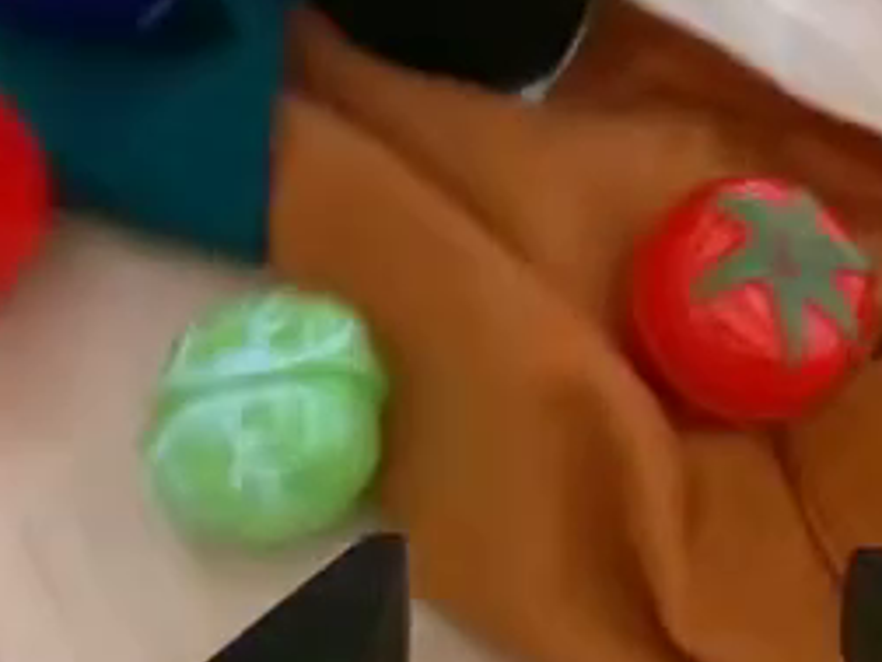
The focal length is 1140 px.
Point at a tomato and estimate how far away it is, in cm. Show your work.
Location: (754, 295)
Edges: (661, 390), (834, 217)
Apparent size = sqrt((834 - 661)^2 + (390 - 217)^2) = 245 px
Physical size: about 5.4 cm
Distance = focal length * physical size / apparent size = 1140 * 5.4 / 245 = 25.1 cm
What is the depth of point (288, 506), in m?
0.23
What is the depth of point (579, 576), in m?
0.23
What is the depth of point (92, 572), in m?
0.24
